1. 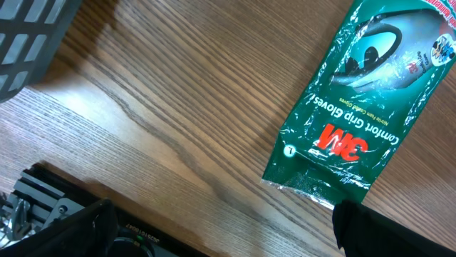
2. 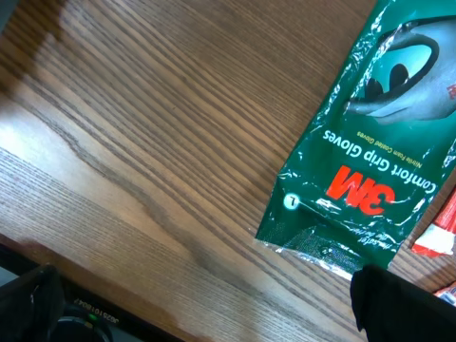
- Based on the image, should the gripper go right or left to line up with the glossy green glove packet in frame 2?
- right
